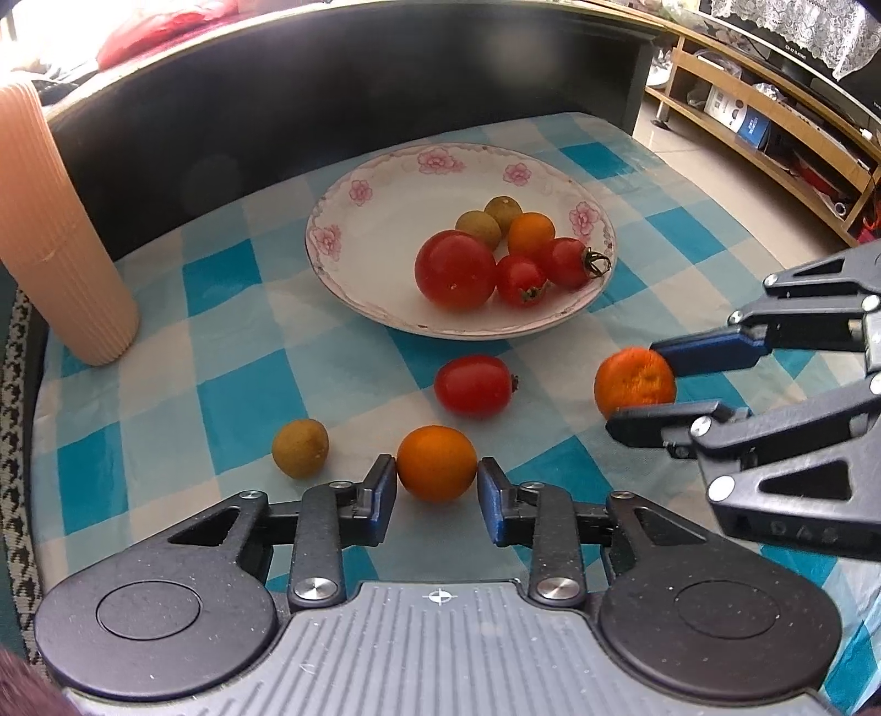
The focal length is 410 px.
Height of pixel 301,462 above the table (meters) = 0.018
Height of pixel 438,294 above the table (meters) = 0.025
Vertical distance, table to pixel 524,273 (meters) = 0.030
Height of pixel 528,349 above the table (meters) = 0.000
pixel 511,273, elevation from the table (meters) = 0.029
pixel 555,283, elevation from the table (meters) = 0.023
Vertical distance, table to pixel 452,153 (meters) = 0.026
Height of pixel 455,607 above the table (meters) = 0.118
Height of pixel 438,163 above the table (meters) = 0.020
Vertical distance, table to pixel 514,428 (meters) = 0.000
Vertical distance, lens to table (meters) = 0.181
